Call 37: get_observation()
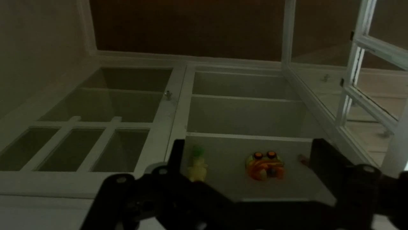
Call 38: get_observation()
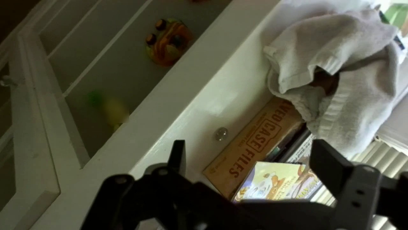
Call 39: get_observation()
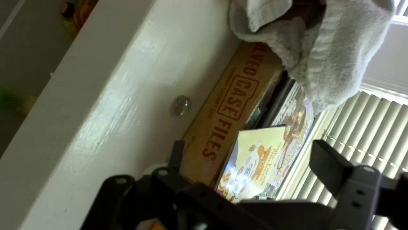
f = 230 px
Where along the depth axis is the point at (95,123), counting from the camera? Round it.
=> 16 centimeters
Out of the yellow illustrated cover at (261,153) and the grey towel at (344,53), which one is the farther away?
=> the yellow illustrated cover
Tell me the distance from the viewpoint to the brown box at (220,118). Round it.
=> 24 centimeters
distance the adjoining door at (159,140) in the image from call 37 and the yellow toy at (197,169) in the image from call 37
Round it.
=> 17 centimeters
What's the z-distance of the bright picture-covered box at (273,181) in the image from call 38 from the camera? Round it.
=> 34 centimeters
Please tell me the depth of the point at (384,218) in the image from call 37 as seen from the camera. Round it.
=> 46 centimeters
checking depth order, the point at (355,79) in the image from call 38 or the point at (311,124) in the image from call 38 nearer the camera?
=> the point at (355,79) in the image from call 38
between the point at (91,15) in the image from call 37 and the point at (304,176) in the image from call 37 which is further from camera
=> the point at (91,15) in the image from call 37
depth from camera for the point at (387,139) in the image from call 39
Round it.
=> 47 centimeters
